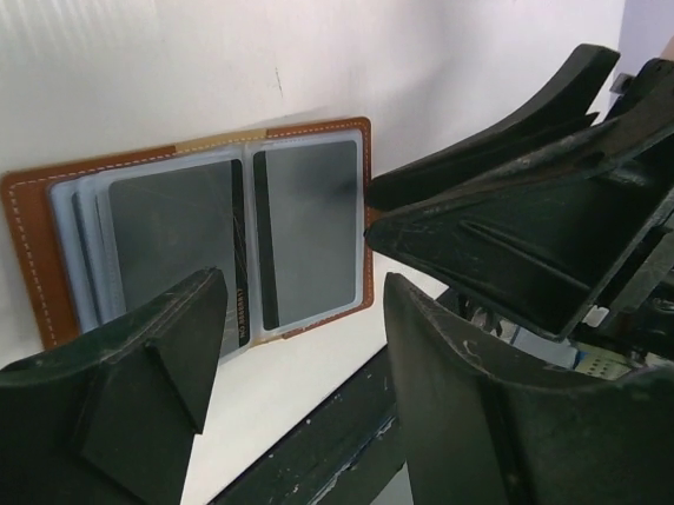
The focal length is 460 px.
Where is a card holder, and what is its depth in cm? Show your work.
Pixel: (262, 205)
Edge pixels: (26, 280), (366, 220)
Size in pixels = √((366 − 26)² + (280 − 220)²) = 345 px
Actual size ≈ 14.7 cm
Distance from the camera = focal length × actual size ÷ size in pixels = 460 × 14.7 ÷ 345 = 19.6 cm
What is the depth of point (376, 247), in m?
0.182
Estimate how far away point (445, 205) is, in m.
0.170
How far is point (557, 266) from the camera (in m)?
0.172
